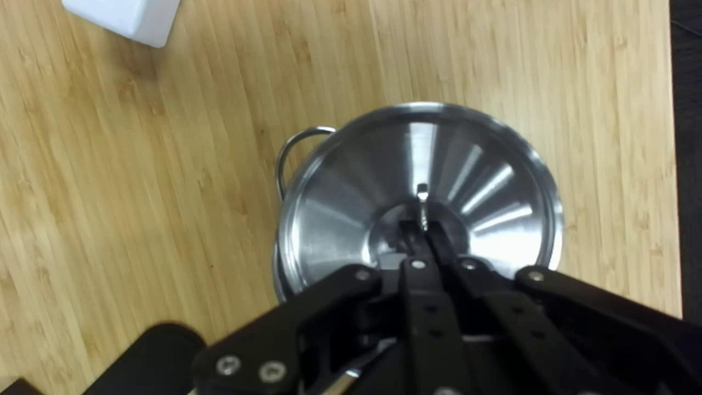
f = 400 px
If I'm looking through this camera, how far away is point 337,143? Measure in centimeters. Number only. 17.5
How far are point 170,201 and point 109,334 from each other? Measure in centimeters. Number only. 10.2
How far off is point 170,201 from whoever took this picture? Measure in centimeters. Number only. 24.7
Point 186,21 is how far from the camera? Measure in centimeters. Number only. 22.5
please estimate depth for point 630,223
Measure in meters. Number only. 0.237
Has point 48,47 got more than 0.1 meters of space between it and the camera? yes
